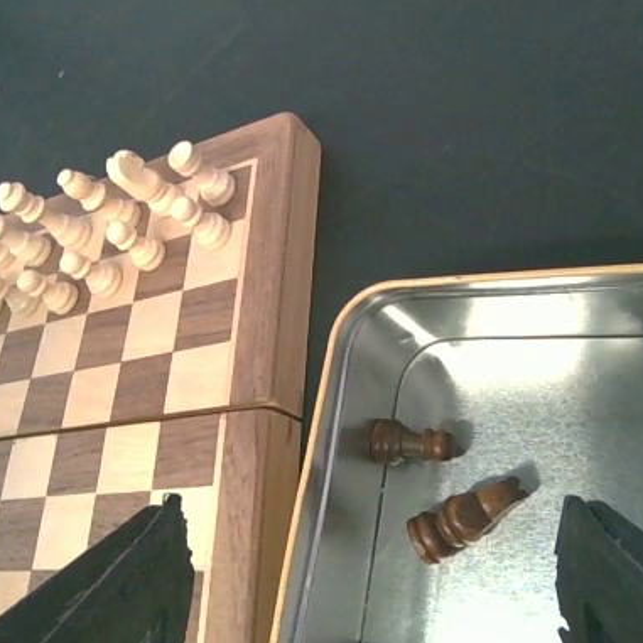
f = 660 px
(1) What is the real-world size of the dark pawn at column 468, row 517 at its longest, in m? Answer in JSON.
Solution: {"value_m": 0.038}
(2) Measure the straight-line distance from the board at column 201, row 333 to the dark pawn at column 468, row 517. (Unit: m) Answer in JSON.
Solution: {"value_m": 0.137}
(3) To pick up the dark pawn at column 468, row 517, how wide is it across, in m? Answer in JSON.
Solution: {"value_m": 0.014}
